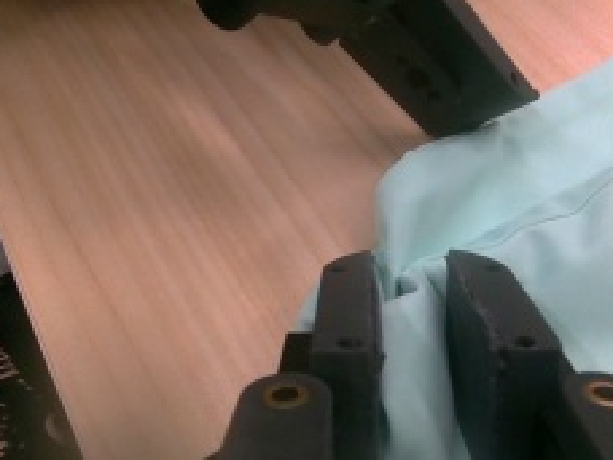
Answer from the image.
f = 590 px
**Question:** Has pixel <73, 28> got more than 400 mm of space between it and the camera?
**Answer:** No.

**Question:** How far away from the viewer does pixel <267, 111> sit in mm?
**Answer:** 152 mm.

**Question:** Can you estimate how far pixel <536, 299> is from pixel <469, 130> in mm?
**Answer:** 46 mm.

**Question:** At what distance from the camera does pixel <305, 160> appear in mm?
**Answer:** 142 mm.

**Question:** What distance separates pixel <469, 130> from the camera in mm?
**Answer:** 124 mm.

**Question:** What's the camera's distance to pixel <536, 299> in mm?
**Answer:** 91 mm.

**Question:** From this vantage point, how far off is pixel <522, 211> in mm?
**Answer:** 109 mm.

